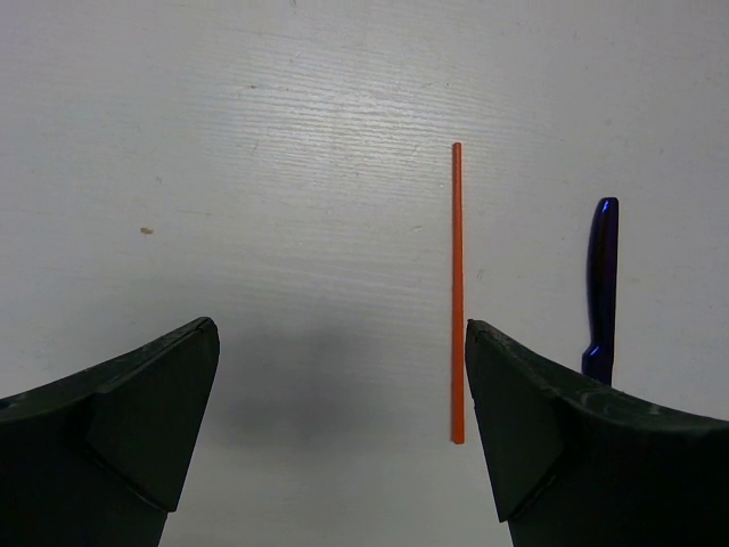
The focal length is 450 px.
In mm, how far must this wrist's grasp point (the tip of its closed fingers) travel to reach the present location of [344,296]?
122

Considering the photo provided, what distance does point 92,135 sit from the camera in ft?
0.803

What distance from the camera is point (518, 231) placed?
27.6 cm

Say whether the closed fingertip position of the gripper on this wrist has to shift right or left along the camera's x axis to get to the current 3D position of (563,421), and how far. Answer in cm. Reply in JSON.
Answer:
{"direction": "right", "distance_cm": 4.2}

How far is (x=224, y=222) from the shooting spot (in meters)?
0.258

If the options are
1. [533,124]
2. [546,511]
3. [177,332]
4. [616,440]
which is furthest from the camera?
[533,124]

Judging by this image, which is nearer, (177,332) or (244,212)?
(177,332)

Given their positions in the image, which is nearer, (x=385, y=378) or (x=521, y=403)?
(x=521, y=403)

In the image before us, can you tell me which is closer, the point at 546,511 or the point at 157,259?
the point at 546,511

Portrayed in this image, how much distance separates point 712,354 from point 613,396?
0.293 metres

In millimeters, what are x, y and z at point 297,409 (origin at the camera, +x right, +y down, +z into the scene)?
(-36, 82, 278)

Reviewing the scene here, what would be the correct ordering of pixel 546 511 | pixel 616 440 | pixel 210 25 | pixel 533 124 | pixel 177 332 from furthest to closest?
pixel 533 124 → pixel 210 25 → pixel 177 332 → pixel 546 511 → pixel 616 440

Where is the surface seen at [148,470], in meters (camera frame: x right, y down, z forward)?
(-0.047, 0.044, 0.101)

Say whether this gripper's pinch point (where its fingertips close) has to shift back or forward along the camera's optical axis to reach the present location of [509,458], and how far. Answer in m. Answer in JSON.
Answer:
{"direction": "back", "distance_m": 0.045}

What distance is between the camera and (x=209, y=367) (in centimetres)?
14.0

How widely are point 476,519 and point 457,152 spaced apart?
0.793 feet

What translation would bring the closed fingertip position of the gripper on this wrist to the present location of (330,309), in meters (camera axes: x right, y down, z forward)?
(-0.010, 0.002, 0.122)

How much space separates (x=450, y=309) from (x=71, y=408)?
230 millimetres

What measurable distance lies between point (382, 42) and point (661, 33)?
6.72 inches

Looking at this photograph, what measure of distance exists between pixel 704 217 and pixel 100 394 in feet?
1.137

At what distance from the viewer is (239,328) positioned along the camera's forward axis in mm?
267

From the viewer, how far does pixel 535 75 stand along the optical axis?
264 millimetres

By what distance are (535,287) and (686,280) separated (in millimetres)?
104

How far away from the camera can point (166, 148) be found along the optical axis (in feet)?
0.819

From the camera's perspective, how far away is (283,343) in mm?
271

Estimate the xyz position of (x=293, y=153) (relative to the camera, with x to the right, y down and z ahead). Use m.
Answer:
(-0.036, -0.071, 0.257)

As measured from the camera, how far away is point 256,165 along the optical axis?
0.256 metres
